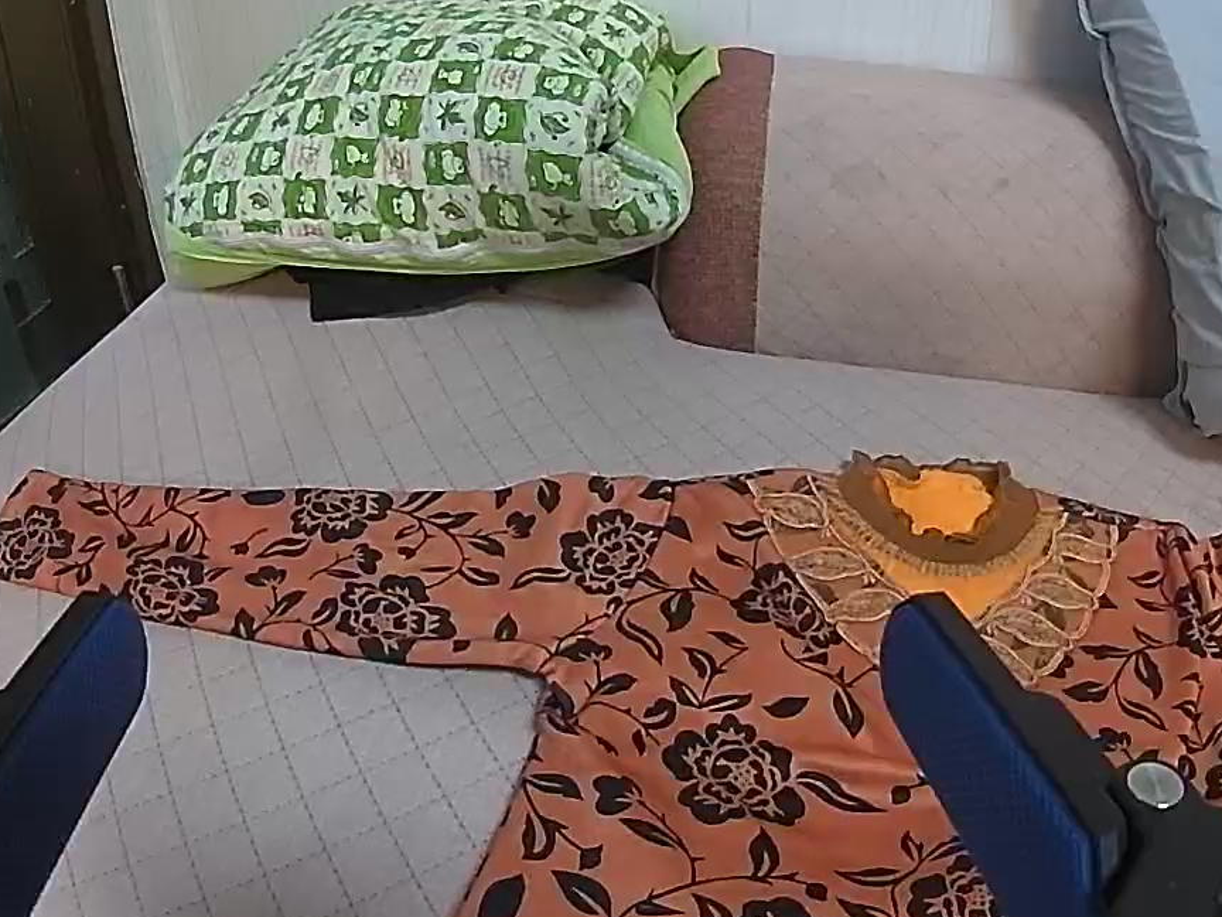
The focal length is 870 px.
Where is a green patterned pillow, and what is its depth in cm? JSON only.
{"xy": [427, 132], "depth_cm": 70.8}
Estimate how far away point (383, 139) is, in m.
0.725
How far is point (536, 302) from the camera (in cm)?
83.7
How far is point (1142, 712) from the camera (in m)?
0.385
